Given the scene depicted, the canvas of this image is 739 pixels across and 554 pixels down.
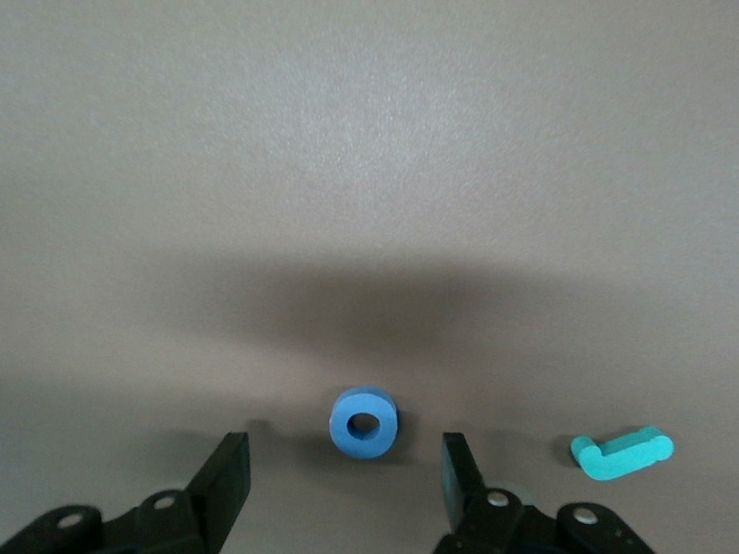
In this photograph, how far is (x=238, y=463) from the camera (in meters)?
0.146

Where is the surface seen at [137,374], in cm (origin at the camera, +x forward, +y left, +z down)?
(16.6, 8.8, 3.5)

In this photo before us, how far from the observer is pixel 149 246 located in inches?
6.25

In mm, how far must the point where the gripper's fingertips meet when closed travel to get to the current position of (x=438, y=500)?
42

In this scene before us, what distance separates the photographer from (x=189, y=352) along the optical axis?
164 mm

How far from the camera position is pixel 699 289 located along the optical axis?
15.6cm

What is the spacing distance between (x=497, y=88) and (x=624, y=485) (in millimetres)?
152

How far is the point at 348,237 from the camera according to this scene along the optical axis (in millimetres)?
156

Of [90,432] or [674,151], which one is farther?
[90,432]

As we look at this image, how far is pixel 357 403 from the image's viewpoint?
159 mm

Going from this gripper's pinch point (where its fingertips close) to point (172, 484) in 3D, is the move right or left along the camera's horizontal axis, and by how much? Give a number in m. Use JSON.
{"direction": "left", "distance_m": 0.067}

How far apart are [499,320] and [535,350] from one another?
0.017 m

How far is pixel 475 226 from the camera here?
0.155m

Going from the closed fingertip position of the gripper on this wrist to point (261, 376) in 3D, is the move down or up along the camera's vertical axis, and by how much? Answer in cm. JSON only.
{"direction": "up", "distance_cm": 2.7}

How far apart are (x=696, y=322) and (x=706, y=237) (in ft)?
0.099

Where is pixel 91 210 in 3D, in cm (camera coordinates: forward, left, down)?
(15.7, 10.0, -2.5)

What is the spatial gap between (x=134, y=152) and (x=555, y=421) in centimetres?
17.9

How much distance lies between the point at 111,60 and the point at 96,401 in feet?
0.402

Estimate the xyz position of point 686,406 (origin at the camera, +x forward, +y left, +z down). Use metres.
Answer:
(0.162, -0.115, 0.046)

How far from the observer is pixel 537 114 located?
0.149 m

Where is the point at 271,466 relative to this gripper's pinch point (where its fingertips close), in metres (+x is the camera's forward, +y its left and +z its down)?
(0.006, 0.028, 0.008)

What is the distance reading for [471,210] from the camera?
154 millimetres

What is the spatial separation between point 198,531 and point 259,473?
0.079 m
